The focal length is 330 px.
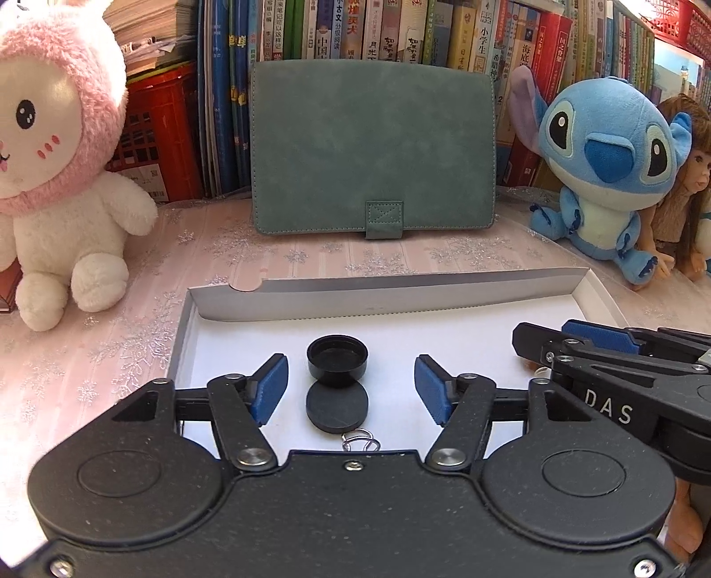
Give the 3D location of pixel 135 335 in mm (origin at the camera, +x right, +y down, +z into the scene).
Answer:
(-151, 38, 192)

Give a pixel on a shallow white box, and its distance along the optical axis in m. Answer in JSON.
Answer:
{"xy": [444, 289], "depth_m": 0.215}

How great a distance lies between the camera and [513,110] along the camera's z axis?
0.927 feet

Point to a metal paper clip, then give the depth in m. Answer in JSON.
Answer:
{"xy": [361, 436], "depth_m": 0.162}

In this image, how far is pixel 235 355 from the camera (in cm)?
19.0

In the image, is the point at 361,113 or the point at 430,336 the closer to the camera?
the point at 430,336

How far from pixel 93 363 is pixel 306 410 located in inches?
6.12

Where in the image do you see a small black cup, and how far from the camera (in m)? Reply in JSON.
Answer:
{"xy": [337, 359], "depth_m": 0.183}

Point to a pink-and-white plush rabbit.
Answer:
[53, 177]

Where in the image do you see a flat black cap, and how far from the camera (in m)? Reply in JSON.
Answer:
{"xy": [337, 407], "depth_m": 0.164}

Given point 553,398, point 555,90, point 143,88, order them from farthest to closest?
point 555,90, point 143,88, point 553,398

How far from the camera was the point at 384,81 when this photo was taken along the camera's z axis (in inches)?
9.49

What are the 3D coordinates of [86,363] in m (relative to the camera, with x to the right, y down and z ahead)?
(-0.185, 0.058, 0.170)

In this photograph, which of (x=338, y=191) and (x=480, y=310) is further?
(x=338, y=191)

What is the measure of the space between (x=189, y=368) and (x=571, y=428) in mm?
184

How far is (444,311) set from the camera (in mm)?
228

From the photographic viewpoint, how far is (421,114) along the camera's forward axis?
0.253 metres

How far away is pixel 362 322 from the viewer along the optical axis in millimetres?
217

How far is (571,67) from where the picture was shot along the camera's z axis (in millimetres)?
286

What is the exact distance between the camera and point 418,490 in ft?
0.166

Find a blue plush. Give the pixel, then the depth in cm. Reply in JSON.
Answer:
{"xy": [609, 169], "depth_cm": 20.6}

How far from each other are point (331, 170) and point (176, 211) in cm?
15.9

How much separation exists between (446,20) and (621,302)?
13.15 inches
